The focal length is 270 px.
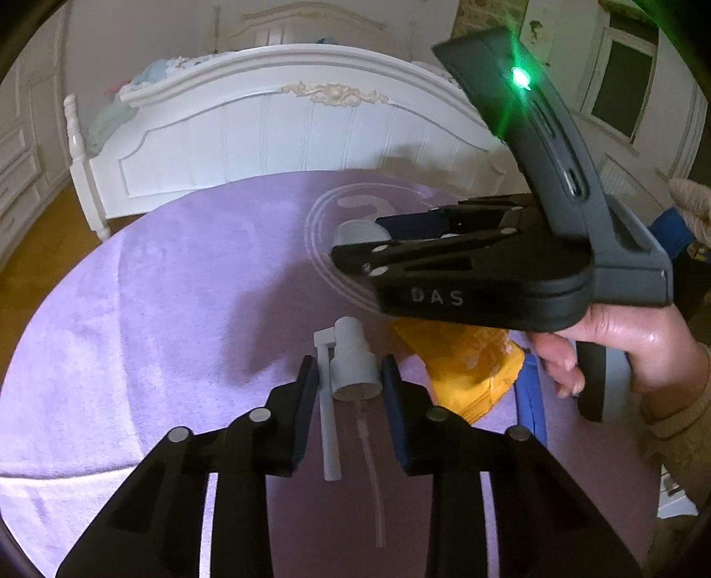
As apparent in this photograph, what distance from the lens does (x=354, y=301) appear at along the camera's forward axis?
15.5cm

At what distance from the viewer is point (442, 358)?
115 millimetres

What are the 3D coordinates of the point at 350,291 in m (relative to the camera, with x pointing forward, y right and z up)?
(0.160, 0.001, 0.003)

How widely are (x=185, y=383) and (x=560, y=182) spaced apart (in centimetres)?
16.8

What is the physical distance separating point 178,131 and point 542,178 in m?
0.93

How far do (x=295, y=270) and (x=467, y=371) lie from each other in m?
0.11

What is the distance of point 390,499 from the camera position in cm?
9.1

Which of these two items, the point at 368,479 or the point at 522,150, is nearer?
the point at 522,150

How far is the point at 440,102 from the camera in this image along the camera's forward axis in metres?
0.70

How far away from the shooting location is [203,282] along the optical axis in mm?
140

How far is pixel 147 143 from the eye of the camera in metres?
0.60

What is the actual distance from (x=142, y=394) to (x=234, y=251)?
0.10 meters

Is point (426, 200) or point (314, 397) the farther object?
point (426, 200)

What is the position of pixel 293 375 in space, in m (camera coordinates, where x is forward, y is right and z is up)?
(0.121, -0.025, -0.036)

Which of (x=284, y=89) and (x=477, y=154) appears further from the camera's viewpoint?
(x=477, y=154)

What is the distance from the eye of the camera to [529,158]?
0.221ft

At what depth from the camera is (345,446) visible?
0.10 m

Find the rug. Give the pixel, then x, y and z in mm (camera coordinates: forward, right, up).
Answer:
(155, 289), at (128, -110, 4)
